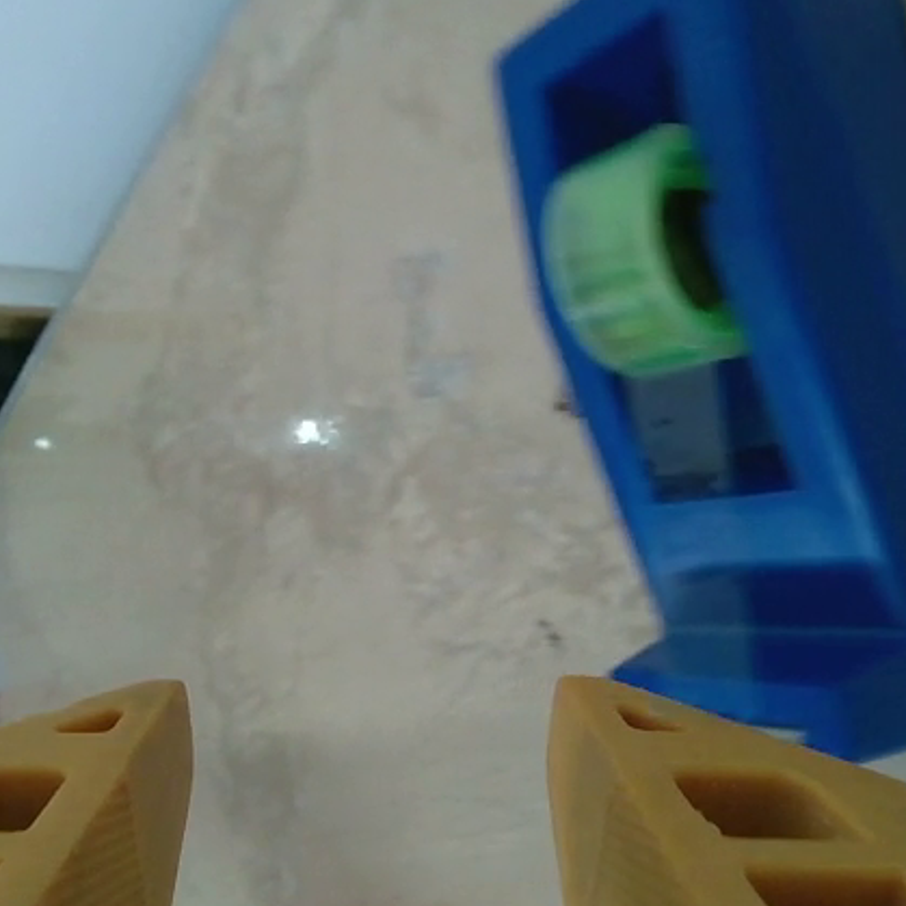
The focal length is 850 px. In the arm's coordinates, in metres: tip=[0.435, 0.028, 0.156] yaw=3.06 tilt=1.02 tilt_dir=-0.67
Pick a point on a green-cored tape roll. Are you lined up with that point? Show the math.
Green-cored tape roll: pixel (634, 286)
Spot straight below the gripper: (806, 622)
Gap right in the picture ≈ -0.012 m
Gap up in the picture ≈ 0.058 m
Picture right, in the arm's axes = (cos(yaw), sin(yaw)) = (cos(3.06), sin(3.06)) = (-0.997, 0.082)
Picture up, in the arm's axes = (-sin(yaw), cos(yaw)) = (-0.082, -0.997)
Move = gap right · picture right + gap up · picture up = -0.012 · (-0.997, 0.082) + 0.058 · (-0.082, -0.997) = (0.007, -0.059) m
Target = tip + move = (0.435, 0.028) + (0.007, -0.059) = (0.442, -0.031) m
Distance to move = √(0.007² + (-0.059)²) = 0.059 m
Lined up (within 0.02 m)? 0.059 ≥ 0.02, so no
